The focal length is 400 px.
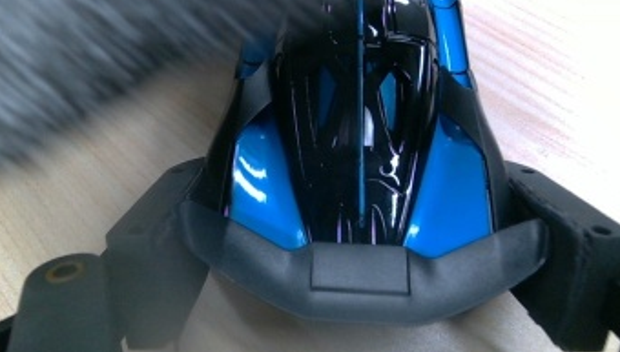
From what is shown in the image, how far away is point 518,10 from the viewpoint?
14.7 cm

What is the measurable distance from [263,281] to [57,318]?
28 millimetres

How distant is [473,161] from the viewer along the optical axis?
0.241 feet

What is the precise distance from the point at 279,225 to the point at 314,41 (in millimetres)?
39

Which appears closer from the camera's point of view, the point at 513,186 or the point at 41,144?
the point at 513,186

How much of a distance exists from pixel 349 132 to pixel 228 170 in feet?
0.08

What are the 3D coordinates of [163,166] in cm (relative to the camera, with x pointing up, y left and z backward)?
(0.3, 4.3, -11.7)

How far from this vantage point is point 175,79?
132 millimetres

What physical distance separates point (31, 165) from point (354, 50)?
10.2 centimetres

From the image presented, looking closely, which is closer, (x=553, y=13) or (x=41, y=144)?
(x=41, y=144)

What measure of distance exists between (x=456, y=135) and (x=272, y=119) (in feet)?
0.12

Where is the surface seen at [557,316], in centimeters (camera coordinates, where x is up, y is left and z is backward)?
(-2.4, -4.2, -6.8)

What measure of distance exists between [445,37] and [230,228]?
0.223 feet

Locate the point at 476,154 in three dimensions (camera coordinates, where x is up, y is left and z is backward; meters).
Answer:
(0.004, -0.031, -0.073)

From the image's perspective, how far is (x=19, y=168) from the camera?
0.383 ft

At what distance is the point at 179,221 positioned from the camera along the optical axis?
2.85 inches

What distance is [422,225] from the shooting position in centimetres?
7.1

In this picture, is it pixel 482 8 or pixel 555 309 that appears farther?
pixel 482 8

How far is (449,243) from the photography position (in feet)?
0.23

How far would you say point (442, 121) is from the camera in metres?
0.08

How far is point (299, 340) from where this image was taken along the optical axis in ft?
0.31

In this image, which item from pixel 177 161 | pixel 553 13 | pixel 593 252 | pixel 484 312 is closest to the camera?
pixel 593 252

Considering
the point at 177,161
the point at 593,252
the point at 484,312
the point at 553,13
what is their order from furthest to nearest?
the point at 553,13 → the point at 177,161 → the point at 484,312 → the point at 593,252
